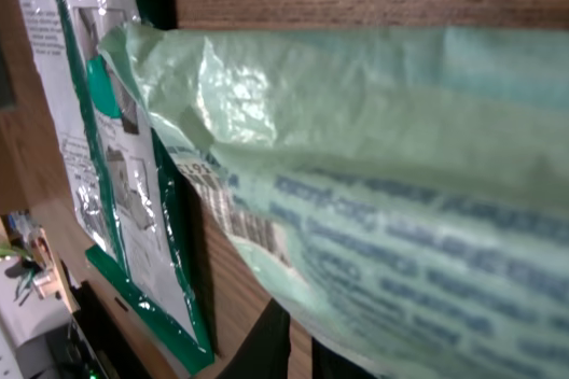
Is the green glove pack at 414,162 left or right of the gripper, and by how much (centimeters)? Close to 1.9 cm to the right.
